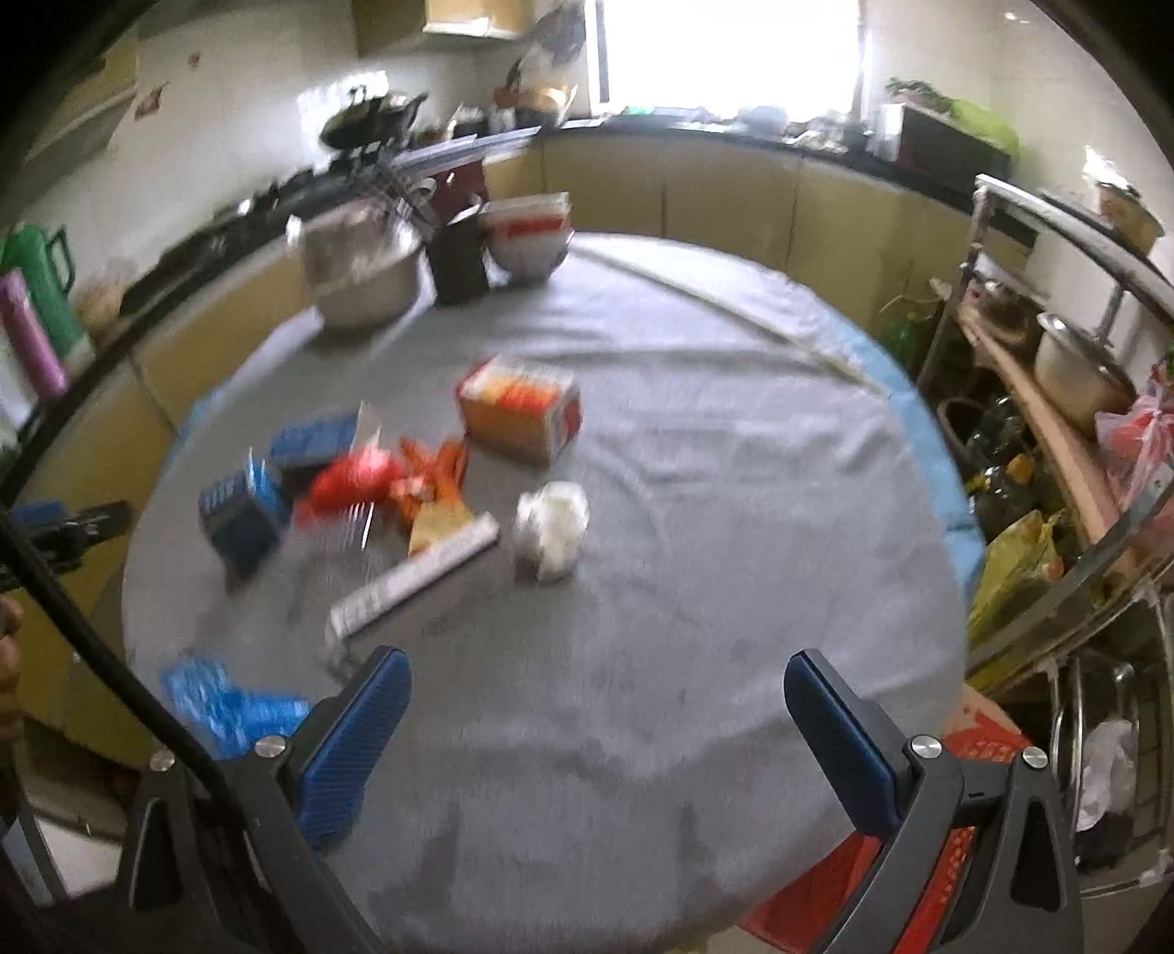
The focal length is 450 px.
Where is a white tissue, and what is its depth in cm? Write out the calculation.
Position in the image: (552, 518)
Endpoints: (542, 580), (558, 481)
Size in the image = √((558 - 542)² + (580 - 481)²) = 100 px
Physical size ≈ 6.0 cm
Distance = focal length × physical size / size in the image = 450 × 6.0 / 100 = 27.0 cm
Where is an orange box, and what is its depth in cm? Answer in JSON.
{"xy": [519, 409], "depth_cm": 29.8}
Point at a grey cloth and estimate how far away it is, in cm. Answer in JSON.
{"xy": [596, 773], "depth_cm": 19.8}
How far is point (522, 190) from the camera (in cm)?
118.1
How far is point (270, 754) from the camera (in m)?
0.061
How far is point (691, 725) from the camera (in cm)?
21.0
